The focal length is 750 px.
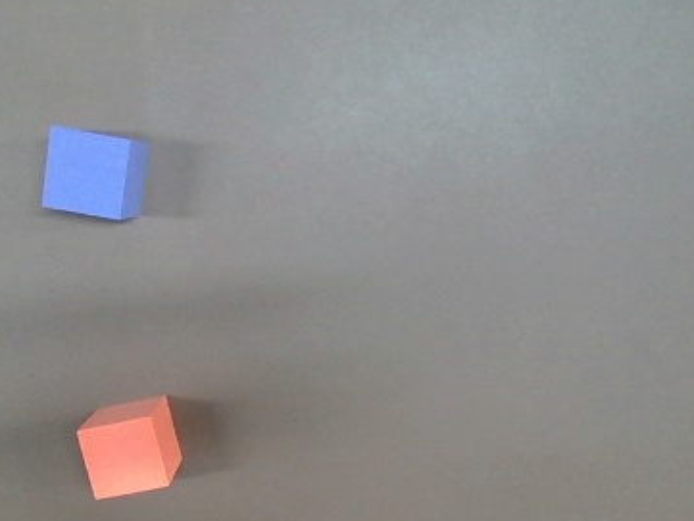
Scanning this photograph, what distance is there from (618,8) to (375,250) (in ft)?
0.893

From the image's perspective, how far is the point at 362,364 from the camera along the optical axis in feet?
2.126

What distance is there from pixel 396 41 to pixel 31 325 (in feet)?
1.287

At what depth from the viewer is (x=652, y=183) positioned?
2.084 feet

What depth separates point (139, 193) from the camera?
0.615 metres

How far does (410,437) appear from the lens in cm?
65.8

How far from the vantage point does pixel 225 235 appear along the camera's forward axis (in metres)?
0.631

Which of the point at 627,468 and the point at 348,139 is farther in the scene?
the point at 627,468

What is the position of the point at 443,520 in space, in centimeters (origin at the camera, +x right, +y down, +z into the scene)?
(8.8, 23.8, 66.8)

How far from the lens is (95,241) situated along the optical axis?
629 millimetres

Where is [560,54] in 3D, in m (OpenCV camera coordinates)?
(0.171, -0.165, 0.620)

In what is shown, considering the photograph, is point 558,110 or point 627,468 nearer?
point 558,110

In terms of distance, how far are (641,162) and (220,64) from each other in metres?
0.355

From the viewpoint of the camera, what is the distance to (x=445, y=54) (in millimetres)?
618

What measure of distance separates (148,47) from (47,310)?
0.239m

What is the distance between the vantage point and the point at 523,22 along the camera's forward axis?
616 millimetres

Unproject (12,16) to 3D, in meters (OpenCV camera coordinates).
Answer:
(-0.270, -0.197, 0.604)

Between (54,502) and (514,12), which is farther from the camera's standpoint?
(54,502)

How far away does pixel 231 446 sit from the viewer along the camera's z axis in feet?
2.147

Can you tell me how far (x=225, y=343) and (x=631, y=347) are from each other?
1.159ft

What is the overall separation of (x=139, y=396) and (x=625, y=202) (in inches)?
17.72
